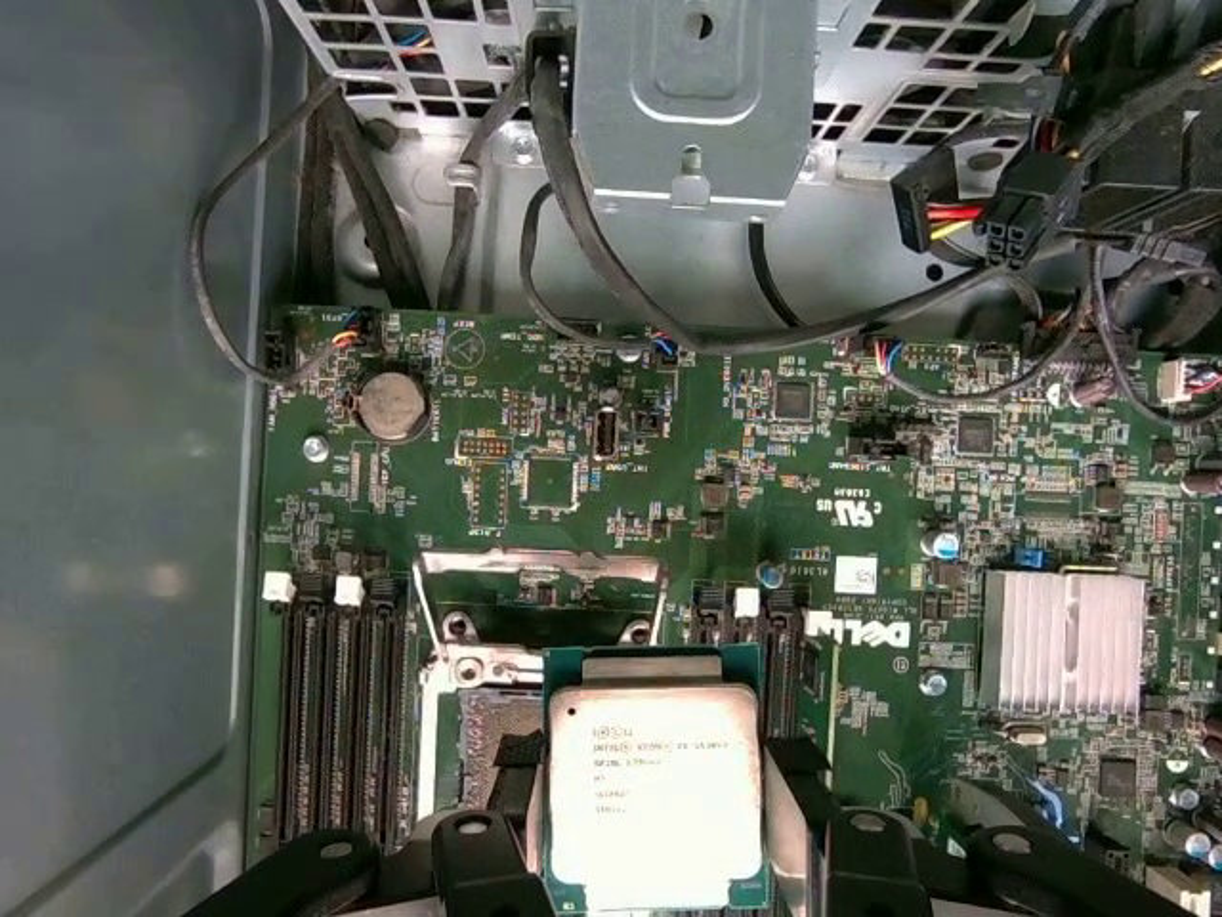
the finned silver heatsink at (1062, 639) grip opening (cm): 4.6
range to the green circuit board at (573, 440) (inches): 9.2
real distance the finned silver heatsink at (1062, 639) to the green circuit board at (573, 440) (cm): 15.8
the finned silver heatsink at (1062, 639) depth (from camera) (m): 0.222
